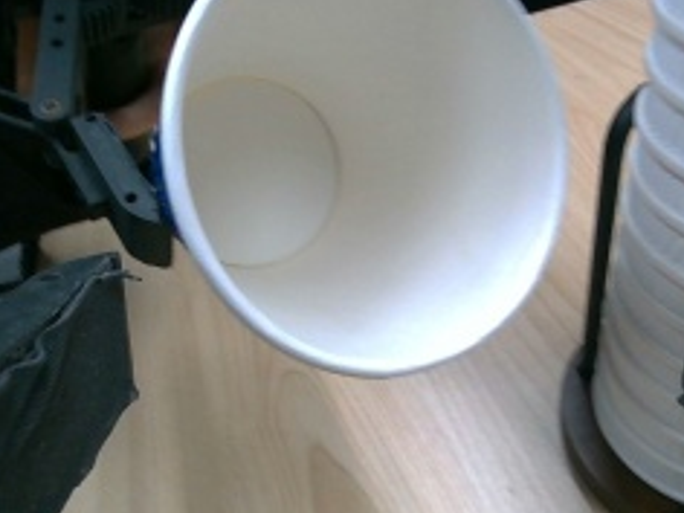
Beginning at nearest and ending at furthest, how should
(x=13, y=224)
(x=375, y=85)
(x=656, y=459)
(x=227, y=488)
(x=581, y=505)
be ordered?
(x=375, y=85) < (x=656, y=459) < (x=581, y=505) < (x=227, y=488) < (x=13, y=224)

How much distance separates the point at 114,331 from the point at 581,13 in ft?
1.857

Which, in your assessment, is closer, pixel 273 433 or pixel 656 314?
pixel 656 314

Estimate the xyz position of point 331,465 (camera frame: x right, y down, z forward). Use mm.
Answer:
(-4, 81, 248)

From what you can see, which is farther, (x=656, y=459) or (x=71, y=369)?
(x=656, y=459)

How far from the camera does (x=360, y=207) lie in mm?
175

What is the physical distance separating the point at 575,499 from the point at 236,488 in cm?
12.6

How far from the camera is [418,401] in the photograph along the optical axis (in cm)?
26.4

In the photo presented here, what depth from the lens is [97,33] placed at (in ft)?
0.630

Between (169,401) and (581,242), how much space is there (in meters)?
0.216

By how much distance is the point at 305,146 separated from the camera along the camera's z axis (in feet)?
0.583

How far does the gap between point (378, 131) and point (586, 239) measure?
196 mm

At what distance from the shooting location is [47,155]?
0.170 metres

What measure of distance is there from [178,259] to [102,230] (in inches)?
2.74

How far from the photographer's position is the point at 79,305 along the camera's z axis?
0.257ft

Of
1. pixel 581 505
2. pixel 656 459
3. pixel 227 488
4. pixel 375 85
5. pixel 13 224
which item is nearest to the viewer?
pixel 375 85

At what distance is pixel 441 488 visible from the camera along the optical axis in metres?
0.233

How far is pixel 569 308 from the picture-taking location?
0.948 feet

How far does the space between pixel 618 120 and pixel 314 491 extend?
16.9 cm

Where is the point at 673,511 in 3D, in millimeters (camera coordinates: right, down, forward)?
(106, 81, 201)

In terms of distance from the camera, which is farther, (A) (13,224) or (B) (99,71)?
(A) (13,224)

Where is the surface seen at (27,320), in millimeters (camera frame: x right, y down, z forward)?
(-36, 7, 74)

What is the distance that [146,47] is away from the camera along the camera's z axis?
0.218 meters
